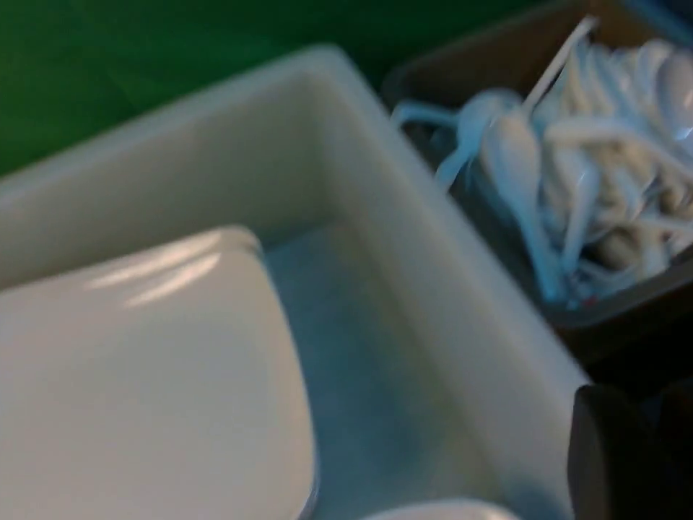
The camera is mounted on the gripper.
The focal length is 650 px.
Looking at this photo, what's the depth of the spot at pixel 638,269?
The depth is 46.5cm.
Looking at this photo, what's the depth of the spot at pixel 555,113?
The depth is 52.6cm.
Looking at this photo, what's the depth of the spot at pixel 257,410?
The depth is 42.0cm.
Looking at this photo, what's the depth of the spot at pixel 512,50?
The depth is 61.1cm.
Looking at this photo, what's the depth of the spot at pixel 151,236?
The depth is 56.1cm.
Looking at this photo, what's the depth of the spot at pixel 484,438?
The depth is 44.7cm.
